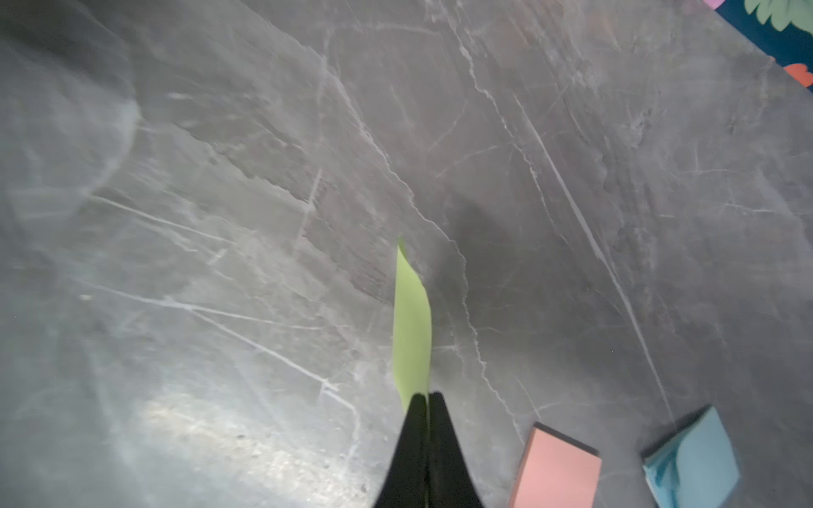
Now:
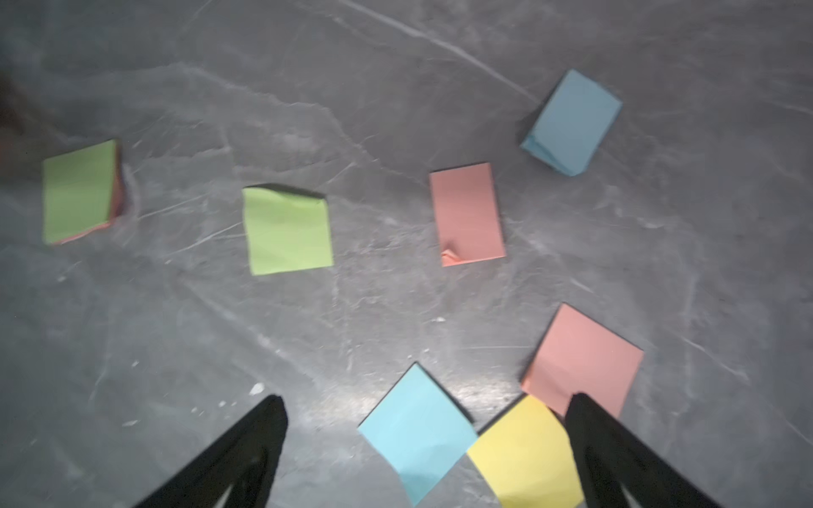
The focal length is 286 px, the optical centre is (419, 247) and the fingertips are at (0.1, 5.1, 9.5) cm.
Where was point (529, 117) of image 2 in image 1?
[659, 432]
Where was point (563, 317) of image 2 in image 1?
out of view
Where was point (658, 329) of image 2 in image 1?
out of view
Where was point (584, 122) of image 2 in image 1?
[707, 480]
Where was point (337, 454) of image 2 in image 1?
out of view
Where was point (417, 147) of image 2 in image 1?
[536, 382]
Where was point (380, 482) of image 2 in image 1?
out of view
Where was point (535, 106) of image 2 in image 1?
[668, 421]
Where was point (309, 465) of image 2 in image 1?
out of view
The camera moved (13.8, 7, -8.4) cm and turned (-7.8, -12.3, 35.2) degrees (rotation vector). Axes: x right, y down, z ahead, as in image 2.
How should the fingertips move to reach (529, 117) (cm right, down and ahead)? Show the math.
Same point in image 1: (659, 432)
Lens distortion: small
Corrected for the turn = (659, 432) rotated by (7.8, 12.3, -35.2) degrees = (845, 200)
Shift in x = 845 - 529 = 316 px
Pixels from centre = 845 - 419 = 426 px
Depth = (focal length * move right - pixels from centre * move ahead) / shift = (286 * 13.8 - 426 * (-8.4)) / 316 = (3946.8 - (-3578.4)) / 316 = 7525.2 / 316 = 23.8 cm
Right of the camera ≈ 9.2 cm
Down from the camera ≈ -10.1 cm
Offset = (right, down, depth) - fingertips = (9.2, -10.1, 23.8) - (0.1, 5.1, 9.5) = (9.1, -15.2, 14.3) cm
If I closed now, would that point be between the fingertips? no
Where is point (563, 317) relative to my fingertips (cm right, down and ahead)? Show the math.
Same point in image 1: out of view, so can't triangulate
Depth by eye ≈ 24.0 cm
Right of the camera ≈ 12.1 cm
Down from the camera ≈ 5.5 cm
Offset = (right, down, depth) - fingertips = (12.1, 5.5, 24.0) - (0.1, 5.1, 9.5) = (12.0, 0.4, 14.5) cm
If I closed now, would that point be between the fingertips? no
